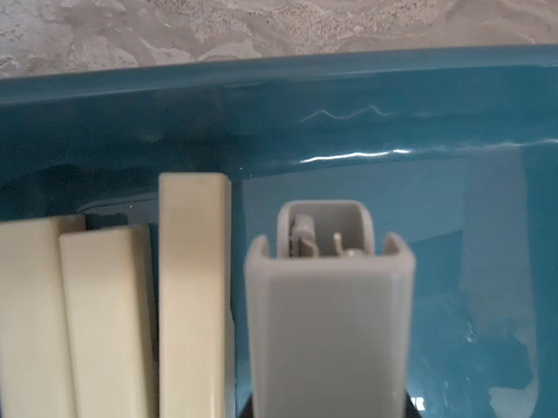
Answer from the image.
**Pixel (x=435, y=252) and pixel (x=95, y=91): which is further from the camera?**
Pixel (x=435, y=252)

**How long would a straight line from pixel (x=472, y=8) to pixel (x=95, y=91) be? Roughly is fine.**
Approximately 19 cm

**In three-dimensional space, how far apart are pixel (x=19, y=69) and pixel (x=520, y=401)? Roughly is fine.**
Approximately 31 cm

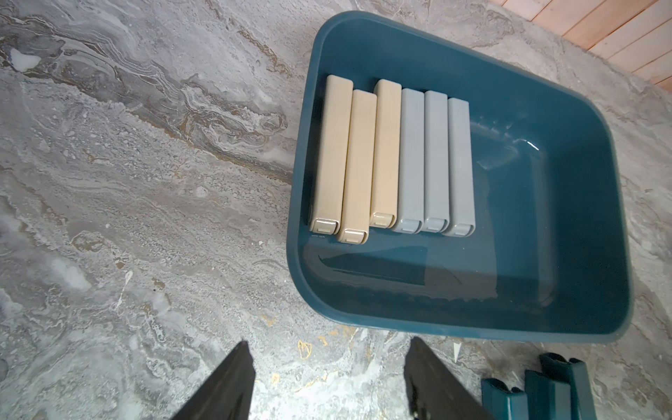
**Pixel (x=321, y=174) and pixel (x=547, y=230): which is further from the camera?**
Pixel (x=547, y=230)

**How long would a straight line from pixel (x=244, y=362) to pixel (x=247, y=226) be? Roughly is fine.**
Approximately 15 cm

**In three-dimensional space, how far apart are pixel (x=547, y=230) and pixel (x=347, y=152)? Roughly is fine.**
Approximately 28 cm

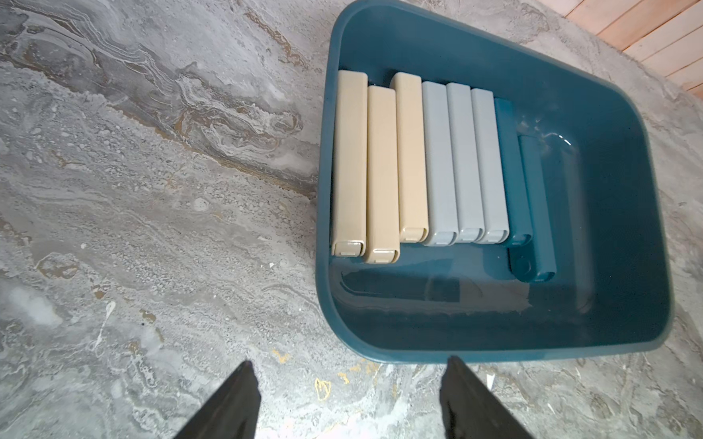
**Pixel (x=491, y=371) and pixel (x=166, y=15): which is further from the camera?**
Pixel (x=491, y=371)

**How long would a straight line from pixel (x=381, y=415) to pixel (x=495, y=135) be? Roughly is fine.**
Approximately 26 cm

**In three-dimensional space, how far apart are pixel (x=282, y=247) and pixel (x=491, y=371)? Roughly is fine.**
Approximately 23 cm

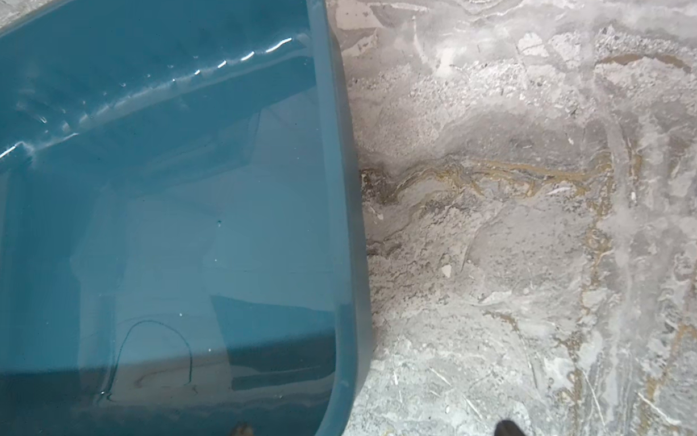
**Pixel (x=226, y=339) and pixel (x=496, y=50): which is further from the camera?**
Pixel (x=226, y=339)

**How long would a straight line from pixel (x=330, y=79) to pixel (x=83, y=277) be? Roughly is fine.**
Approximately 24 cm

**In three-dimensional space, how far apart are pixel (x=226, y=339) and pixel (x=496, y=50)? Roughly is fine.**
Approximately 22 cm

